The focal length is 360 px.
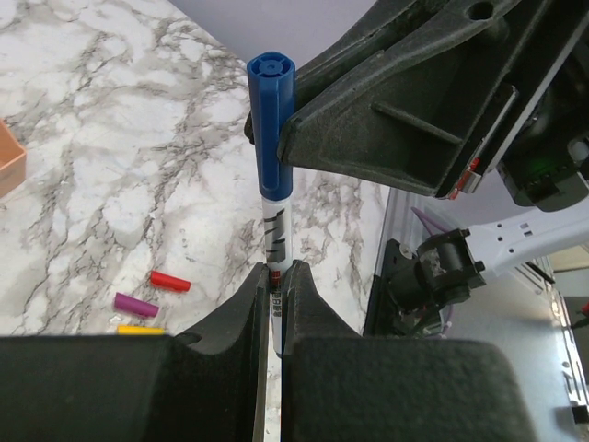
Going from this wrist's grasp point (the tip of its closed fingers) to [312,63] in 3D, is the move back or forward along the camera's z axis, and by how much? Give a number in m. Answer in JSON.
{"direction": "back", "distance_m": 0.038}

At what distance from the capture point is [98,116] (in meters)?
0.426

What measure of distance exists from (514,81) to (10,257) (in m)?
0.383

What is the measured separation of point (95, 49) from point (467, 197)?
71.2cm

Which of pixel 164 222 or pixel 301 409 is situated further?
pixel 164 222

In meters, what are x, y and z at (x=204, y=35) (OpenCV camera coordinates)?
(-0.161, -0.329, 0.620)

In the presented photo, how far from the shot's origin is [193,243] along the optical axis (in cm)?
41.5

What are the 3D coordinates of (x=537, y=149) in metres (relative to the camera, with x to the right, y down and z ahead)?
(0.157, -0.050, 0.235)

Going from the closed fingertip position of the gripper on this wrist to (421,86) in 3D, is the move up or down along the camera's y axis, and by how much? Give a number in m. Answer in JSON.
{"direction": "up", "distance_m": 0.068}

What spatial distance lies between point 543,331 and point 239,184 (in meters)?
0.739

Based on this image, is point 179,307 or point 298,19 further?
point 298,19

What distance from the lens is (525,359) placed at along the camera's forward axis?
0.687 m

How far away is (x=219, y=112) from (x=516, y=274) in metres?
0.758

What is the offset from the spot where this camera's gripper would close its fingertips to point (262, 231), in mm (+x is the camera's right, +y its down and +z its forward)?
(-40, -11, 331)

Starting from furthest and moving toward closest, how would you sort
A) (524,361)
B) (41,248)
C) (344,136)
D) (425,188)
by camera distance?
(524,361)
(41,248)
(425,188)
(344,136)

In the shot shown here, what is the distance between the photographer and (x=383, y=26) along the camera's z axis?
121 millimetres

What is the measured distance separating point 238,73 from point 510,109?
0.559 m

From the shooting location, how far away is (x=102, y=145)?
0.409 metres

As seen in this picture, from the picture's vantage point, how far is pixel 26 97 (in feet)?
1.267

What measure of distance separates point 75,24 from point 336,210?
1.467 ft

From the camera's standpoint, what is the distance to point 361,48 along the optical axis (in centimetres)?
11.6

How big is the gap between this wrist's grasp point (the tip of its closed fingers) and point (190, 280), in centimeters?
26.9

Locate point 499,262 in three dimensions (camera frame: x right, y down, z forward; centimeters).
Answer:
(24.0, 4.4, 42.7)

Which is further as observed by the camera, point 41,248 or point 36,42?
point 36,42

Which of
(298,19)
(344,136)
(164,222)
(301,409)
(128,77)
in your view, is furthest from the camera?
(298,19)

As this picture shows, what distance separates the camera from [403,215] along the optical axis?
692 mm

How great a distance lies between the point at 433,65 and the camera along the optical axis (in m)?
0.126
